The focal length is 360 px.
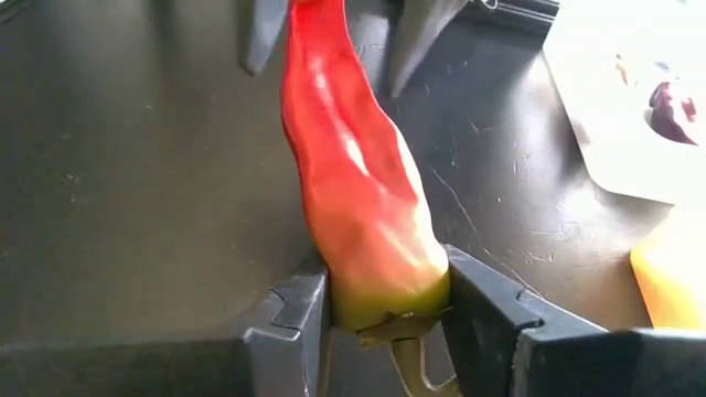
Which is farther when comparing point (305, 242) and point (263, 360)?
point (305, 242)

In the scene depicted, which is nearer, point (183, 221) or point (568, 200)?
point (183, 221)

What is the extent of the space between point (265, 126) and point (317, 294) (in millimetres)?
241

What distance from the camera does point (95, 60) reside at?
302 mm

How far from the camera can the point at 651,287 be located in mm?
246

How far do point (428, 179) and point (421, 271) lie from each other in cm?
20.5

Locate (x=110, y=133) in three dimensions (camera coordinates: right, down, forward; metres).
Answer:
(-0.181, -0.048, 0.260)

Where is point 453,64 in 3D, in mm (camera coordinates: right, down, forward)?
(104, -149, 393)

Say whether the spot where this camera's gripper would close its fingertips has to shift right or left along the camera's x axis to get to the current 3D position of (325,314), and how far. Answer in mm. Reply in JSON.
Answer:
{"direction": "left", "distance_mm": 18}

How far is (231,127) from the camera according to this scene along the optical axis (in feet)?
0.931

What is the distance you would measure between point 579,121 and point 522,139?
0.074 m

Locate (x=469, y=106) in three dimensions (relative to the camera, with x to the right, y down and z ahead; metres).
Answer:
(0.109, -0.092, 0.352)

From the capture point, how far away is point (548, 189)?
0.302m

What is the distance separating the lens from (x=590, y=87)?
0.343 metres

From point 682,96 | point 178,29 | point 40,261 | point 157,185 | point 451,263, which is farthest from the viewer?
point 682,96

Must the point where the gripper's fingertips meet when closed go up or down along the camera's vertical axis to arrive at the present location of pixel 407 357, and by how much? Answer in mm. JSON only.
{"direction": "down", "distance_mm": 23}

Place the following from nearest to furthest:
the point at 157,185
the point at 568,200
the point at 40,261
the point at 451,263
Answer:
the point at 451,263
the point at 40,261
the point at 157,185
the point at 568,200

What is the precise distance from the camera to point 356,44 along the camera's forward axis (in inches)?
14.99

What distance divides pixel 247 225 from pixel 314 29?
0.149 meters

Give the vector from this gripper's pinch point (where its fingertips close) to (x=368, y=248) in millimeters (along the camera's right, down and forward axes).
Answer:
(-8, -7, -22)

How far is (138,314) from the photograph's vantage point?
193mm

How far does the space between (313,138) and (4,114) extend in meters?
0.290

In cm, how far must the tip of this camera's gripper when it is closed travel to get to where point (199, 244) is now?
15.8

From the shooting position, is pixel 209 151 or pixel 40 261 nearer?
pixel 40 261

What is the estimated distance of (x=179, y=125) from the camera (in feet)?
0.904

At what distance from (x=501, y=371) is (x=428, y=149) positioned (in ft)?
0.829

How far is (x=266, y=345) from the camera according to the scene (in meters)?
0.044
